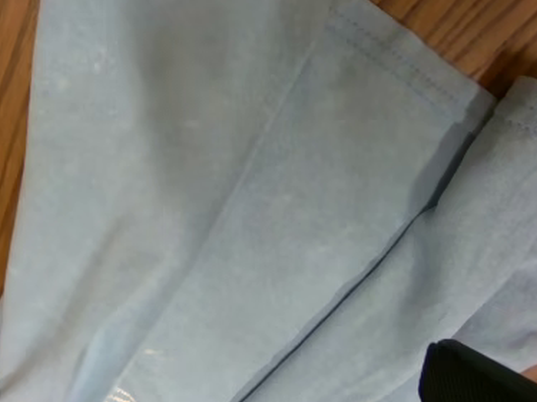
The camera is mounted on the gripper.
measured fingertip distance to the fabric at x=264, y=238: 0.12 m
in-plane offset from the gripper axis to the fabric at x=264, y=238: 0.03 m to the right and 0.04 m down
